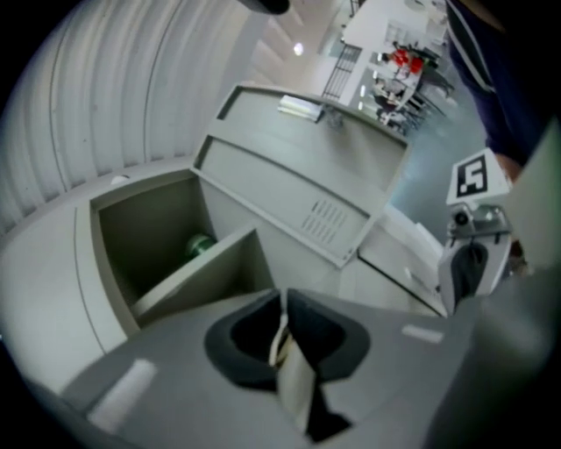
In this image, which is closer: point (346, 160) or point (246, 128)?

point (346, 160)

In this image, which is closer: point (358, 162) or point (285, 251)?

point (358, 162)

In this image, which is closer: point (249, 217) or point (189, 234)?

point (249, 217)

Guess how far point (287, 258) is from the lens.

29.5cm

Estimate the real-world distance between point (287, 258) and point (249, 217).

12.7cm

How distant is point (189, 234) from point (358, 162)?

51.2cm

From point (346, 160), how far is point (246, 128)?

20.8cm

